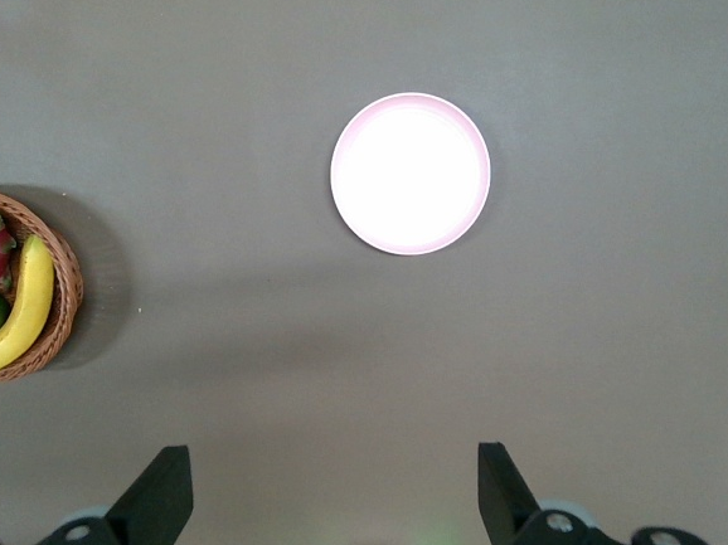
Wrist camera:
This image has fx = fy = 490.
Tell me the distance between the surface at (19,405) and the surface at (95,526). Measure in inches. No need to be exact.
about 29 inches
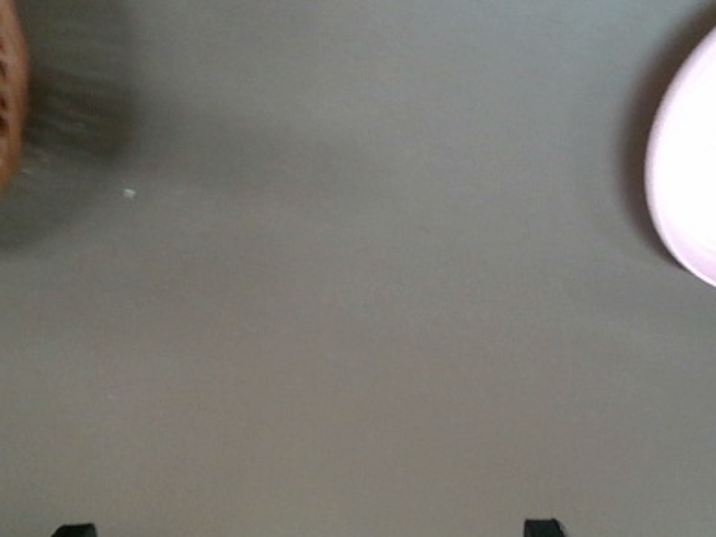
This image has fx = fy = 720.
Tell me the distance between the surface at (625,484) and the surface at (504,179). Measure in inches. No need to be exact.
about 10 inches
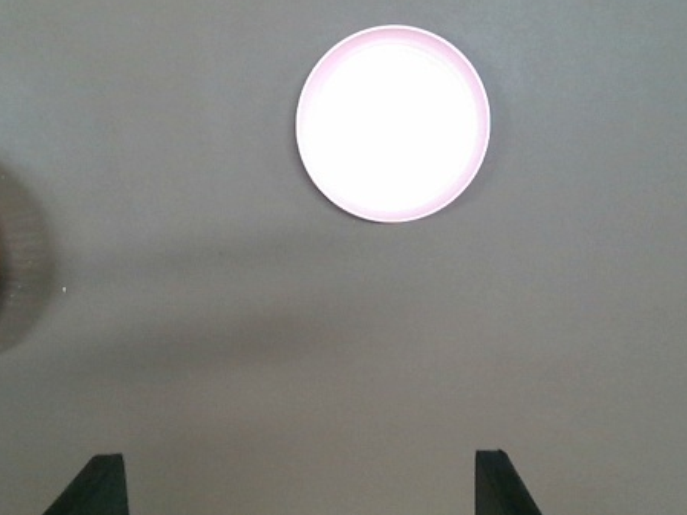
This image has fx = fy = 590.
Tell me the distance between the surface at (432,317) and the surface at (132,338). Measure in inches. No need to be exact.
about 13 inches
